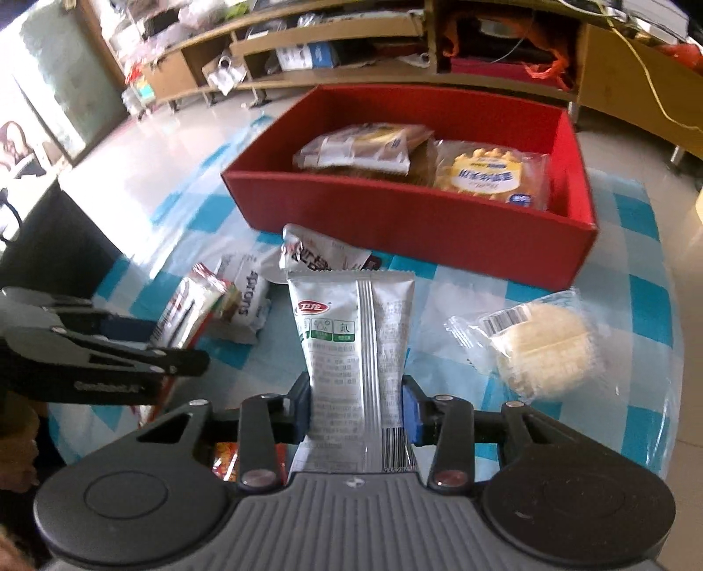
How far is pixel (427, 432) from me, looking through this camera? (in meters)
It's roughly 0.091 m from the lens.
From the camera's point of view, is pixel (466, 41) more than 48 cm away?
Yes.
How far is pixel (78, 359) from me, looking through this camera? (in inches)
Somewhere near 4.1 in.
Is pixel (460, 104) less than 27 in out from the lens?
Yes.
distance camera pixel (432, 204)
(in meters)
Maybe 0.192 m.
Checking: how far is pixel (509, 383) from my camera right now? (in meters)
The depth is 0.163 m.
